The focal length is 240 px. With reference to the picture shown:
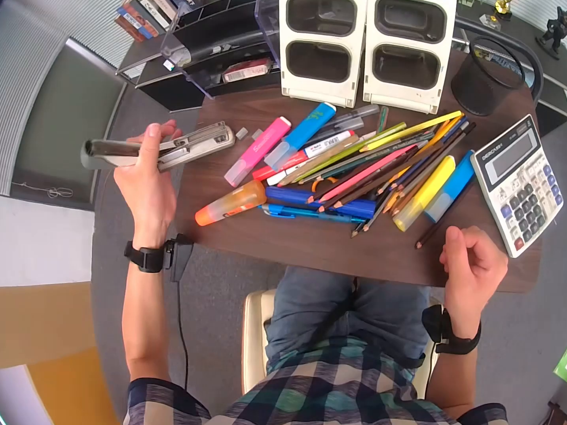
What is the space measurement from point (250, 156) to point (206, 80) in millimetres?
171

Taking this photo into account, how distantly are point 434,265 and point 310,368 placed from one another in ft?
0.78

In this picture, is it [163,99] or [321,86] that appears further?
[163,99]

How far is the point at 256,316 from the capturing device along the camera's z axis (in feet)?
2.00

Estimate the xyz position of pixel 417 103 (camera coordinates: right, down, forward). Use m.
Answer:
(0.171, -0.145, 0.260)

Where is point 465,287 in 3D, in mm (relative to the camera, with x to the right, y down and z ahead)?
(178, 75, 182)

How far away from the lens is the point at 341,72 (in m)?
0.26

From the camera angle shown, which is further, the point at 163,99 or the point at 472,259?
the point at 163,99

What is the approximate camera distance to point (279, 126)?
32.1cm

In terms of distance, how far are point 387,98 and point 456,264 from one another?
0.22m

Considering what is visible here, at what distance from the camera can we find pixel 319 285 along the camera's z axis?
48.9 centimetres

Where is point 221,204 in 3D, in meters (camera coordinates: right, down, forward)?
(-0.081, -0.011, 0.314)

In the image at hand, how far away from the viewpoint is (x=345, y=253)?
0.29 meters

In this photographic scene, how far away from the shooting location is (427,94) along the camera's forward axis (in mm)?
244

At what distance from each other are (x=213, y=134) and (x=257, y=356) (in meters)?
0.57

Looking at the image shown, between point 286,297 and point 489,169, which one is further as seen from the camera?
point 286,297

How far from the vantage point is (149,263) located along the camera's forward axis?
0.28 metres

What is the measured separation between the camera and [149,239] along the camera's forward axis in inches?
11.00

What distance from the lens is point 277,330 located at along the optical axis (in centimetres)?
49.0

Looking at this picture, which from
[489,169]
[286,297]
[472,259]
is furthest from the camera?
[286,297]

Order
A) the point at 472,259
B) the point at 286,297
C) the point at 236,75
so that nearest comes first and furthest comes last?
the point at 472,259 → the point at 236,75 → the point at 286,297

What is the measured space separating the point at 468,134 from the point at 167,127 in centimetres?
41.8

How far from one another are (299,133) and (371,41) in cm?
15.3
